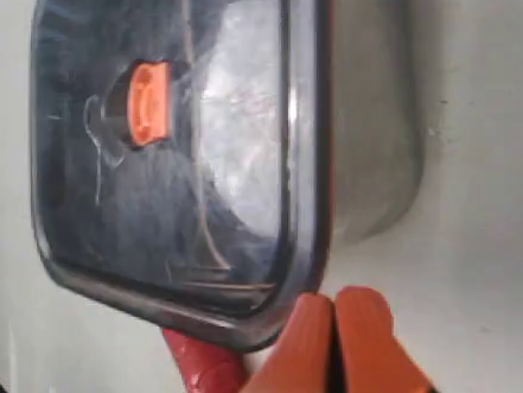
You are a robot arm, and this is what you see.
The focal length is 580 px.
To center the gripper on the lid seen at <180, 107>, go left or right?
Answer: left
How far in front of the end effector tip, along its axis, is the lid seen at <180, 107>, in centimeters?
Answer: 7.8
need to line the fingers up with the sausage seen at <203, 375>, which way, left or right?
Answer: left
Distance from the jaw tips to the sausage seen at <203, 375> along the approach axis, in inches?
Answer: 5.4
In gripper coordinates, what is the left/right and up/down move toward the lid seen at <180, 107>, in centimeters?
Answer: 4.8 left and 3.0 up
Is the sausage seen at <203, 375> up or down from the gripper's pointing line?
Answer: down
